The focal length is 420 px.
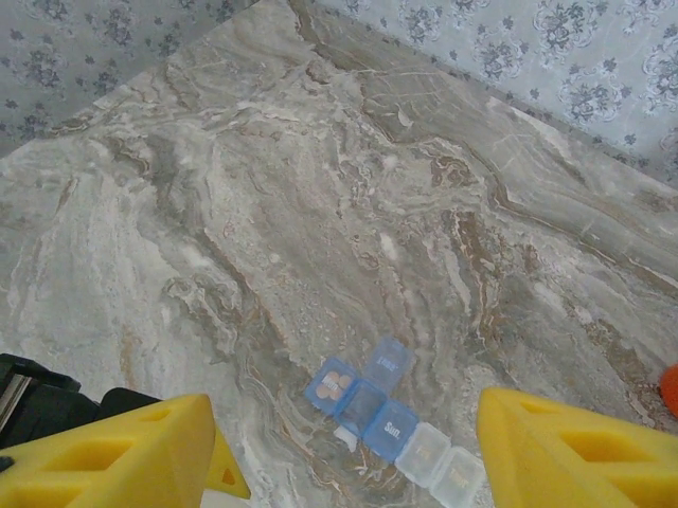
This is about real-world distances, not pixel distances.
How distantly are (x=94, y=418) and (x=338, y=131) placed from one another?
0.419 m

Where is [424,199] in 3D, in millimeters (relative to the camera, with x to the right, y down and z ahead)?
(89, -59, 441)

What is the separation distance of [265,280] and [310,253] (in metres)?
0.053

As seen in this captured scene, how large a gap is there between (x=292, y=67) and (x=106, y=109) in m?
0.251

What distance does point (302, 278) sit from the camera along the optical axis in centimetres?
40.3

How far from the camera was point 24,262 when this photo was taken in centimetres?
42.6

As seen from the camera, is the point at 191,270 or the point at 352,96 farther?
the point at 352,96

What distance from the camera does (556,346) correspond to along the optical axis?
1.175 ft

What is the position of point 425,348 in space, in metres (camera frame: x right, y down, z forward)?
(0.075, 0.083, 0.363)

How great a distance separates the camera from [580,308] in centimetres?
37.4

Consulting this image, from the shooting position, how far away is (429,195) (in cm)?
44.4

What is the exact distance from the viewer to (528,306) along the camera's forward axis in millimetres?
377

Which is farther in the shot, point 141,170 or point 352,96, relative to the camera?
point 352,96

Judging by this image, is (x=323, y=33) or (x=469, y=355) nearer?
(x=469, y=355)

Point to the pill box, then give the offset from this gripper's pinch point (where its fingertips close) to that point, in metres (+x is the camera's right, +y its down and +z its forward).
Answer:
(393, 419), offset (0.039, 0.091, 0.221)

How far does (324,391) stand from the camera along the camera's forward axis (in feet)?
1.080

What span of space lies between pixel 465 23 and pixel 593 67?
15.5 centimetres

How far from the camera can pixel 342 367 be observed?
337 mm
